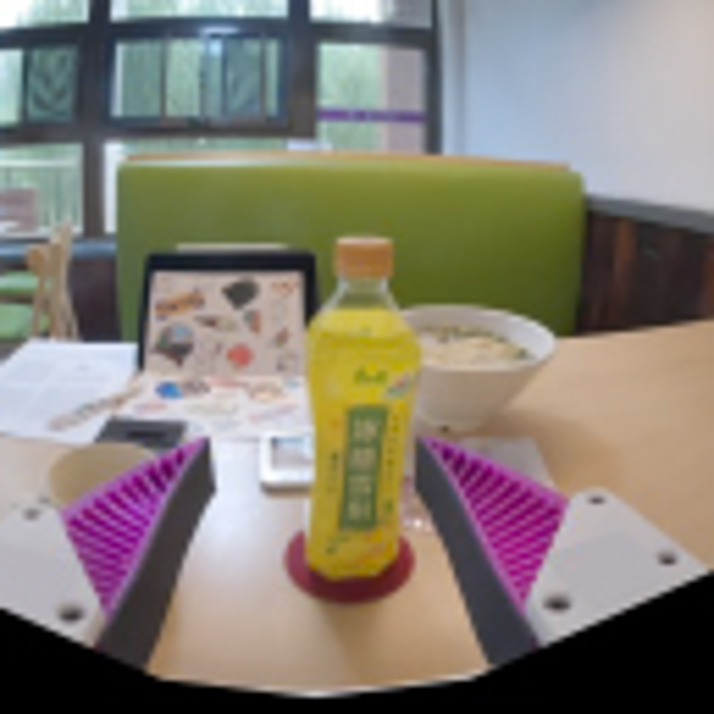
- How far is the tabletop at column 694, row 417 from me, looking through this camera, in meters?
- ~0.499 meters.
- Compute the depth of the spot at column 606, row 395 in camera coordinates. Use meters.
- ~0.585 meters.
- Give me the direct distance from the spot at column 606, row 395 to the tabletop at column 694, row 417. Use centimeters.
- ~13.5 centimeters.
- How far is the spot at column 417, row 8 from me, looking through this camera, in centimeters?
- ~276.6 centimeters.
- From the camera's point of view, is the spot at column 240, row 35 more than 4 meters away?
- Nope.
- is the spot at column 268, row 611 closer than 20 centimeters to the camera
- Nope.
